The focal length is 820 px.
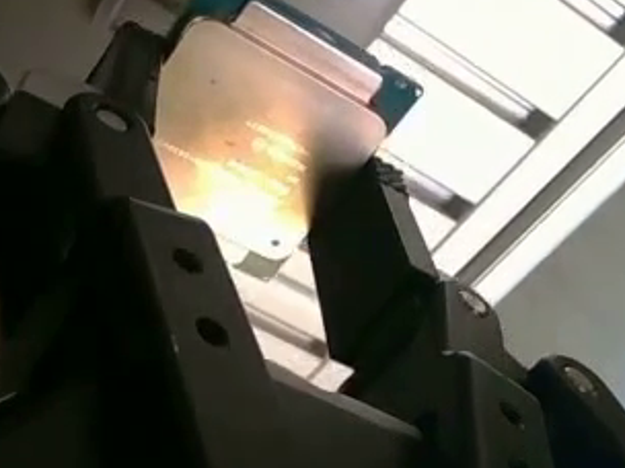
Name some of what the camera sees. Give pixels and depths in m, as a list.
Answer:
- cpu (280, 103): 0.139 m

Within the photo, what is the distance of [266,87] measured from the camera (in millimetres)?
137

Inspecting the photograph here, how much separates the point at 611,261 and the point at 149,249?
144.7cm

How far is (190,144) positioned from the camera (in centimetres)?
13.9

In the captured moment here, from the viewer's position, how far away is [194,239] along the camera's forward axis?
0.300ft

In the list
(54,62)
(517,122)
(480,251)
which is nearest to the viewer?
(54,62)

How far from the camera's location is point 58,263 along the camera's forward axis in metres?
0.099

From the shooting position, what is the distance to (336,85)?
0.140 meters

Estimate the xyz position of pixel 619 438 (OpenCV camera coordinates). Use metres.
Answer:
(0.038, 0.025, 0.109)

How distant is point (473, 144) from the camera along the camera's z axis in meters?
0.276

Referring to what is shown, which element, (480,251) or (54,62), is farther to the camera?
(480,251)

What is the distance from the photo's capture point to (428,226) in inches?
11.58

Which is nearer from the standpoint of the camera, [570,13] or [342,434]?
[342,434]

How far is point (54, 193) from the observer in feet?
0.342

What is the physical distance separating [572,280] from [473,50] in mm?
1268

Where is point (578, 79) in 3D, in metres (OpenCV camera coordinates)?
(0.084, -0.050, 0.265)

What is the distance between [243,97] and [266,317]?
0.600 feet
